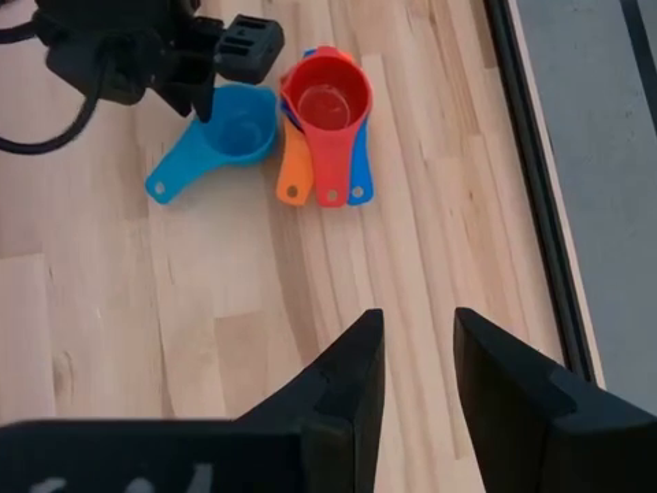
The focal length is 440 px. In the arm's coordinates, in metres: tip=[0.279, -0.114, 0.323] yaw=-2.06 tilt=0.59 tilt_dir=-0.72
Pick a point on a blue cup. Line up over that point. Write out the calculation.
Blue cup: at (359, 185)
Going straight down, the gripper lands at: (339, 339)
Gap right in the picture ≈ 0.011 m
Gap up in the picture ≈ 0.139 m
Picture right, in the arm's axes = (cos(yaw), sin(yaw)) = (cos(-2.06), sin(-2.06)) = (-0.470, -0.883)
Picture up, in the arm's axes = (-sin(yaw), cos(yaw)) = (0.883, -0.470)
Move = gap right × picture right + gap up × picture up = 0.011 × (-0.470, -0.883) + 0.139 × (0.883, -0.470) = (0.118, -0.075) m
New position = tip + move = (0.279, -0.114) + (0.118, -0.075) = (0.397, -0.189) m
Distance to move = √(0.118² + (-0.075)²) = 0.140 m
Lined up to begin with (within 0.02 m)? 0.140 ≥ 0.02, so no
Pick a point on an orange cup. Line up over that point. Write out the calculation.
Orange cup: at (294, 174)
Going straight down, the gripper lands at: (339, 339)
Gap right in the picture ≈ -0.047 m
Gap up in the picture ≈ 0.144 m
Picture right, in the arm's axes = (cos(yaw), sin(yaw)) = (cos(-2.06), sin(-2.06)) = (-0.470, -0.883)
Picture up, in the arm's axes = (-sin(yaw), cos(yaw)) = (0.883, -0.470)
Move = gap right × picture right + gap up × picture up = -0.047 × (-0.470, -0.883) + 0.144 × (0.883, -0.470) = (0.149, -0.026) m
New position = tip + move = (0.279, -0.114) + (0.149, -0.026) = (0.428, -0.140) m
Distance to move = √(0.149² + (-0.026)²) = 0.151 m
Lined up to begin with (within 0.02 m)? 0.151 ≥ 0.02, so no
